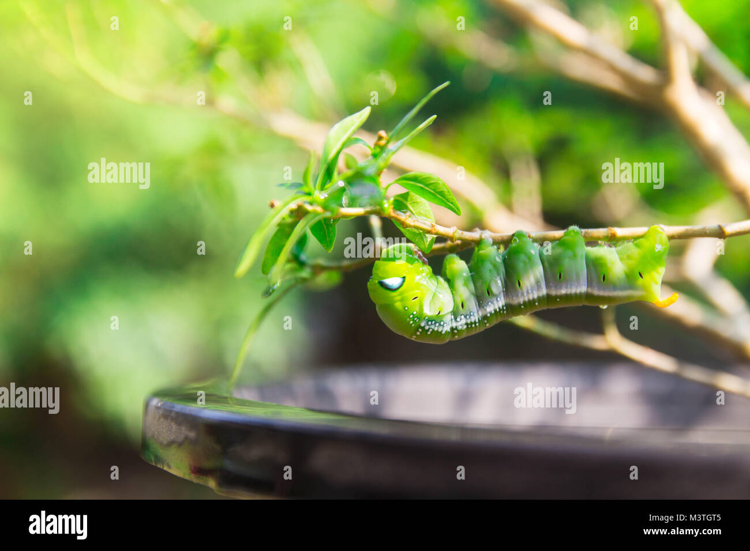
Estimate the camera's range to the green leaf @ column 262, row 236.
7.8 inches
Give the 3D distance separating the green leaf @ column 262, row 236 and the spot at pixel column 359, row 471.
2.4 inches
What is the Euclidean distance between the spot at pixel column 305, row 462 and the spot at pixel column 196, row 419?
1.4 inches
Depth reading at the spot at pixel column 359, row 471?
7.9 inches
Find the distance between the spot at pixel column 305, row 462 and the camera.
8.1 inches
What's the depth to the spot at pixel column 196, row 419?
8.8 inches
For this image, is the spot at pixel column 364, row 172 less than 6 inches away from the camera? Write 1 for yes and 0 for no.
0
